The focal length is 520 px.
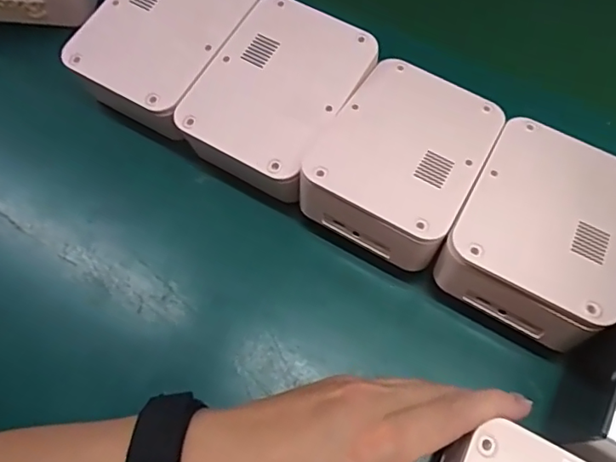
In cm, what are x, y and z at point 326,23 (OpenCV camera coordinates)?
(1.3, -14.6, 36.0)

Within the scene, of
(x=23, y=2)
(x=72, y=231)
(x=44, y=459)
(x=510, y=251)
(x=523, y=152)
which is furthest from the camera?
(x=23, y=2)

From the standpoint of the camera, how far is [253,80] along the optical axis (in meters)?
0.355

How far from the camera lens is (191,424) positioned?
263 mm

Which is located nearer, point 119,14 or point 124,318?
point 124,318

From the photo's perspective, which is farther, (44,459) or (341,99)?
(341,99)

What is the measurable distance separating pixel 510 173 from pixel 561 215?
1.54 inches

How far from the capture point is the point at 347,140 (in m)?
0.334

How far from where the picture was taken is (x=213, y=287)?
358 mm

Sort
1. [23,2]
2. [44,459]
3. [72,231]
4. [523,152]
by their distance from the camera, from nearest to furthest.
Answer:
[44,459]
[523,152]
[72,231]
[23,2]

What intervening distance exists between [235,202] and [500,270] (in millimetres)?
192

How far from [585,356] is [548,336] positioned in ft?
0.076

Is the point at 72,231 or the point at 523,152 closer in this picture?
the point at 523,152

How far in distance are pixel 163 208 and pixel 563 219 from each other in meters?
0.267

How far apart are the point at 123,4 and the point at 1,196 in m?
0.161

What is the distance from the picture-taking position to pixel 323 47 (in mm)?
358

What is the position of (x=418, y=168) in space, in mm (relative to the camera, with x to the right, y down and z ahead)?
(68, -39, 319)

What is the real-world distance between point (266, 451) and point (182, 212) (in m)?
0.189

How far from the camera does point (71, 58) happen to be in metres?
0.372

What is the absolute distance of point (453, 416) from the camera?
25.1 cm

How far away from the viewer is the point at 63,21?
1.427 feet

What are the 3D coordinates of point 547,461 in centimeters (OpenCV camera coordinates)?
(11.5, 11.1, 25.2)

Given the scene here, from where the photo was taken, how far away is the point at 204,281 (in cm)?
35.9
